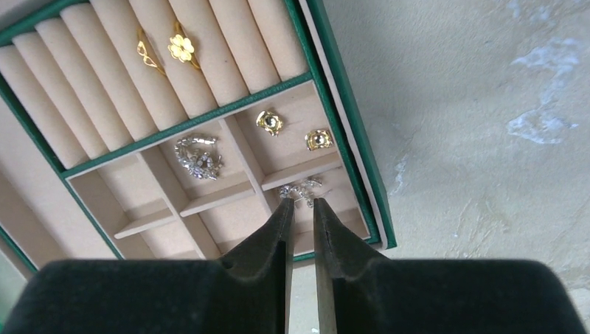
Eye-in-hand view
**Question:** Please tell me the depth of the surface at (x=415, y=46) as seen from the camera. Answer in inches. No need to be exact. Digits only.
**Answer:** 7

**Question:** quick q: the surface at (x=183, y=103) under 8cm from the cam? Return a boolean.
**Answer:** False

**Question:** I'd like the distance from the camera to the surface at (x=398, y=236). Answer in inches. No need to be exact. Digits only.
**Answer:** 9

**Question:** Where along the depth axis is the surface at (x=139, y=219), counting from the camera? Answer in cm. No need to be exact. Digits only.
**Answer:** 19

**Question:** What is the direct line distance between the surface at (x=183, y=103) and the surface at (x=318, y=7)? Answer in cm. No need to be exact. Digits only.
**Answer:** 7

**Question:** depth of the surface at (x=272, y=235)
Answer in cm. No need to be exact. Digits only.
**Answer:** 10

